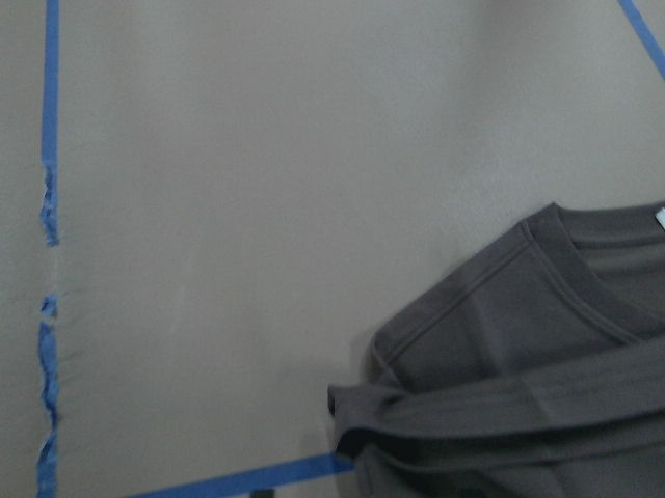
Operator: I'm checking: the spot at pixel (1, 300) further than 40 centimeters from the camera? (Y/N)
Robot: N
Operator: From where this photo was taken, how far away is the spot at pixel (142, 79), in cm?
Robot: 31.9 centimeters
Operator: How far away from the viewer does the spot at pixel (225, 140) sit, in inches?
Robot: 11.8 inches
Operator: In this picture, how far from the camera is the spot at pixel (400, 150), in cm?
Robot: 29.5 centimeters
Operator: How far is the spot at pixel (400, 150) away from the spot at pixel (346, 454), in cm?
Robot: 17.5 centimeters
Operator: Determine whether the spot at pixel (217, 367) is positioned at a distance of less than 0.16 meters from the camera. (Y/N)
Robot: N
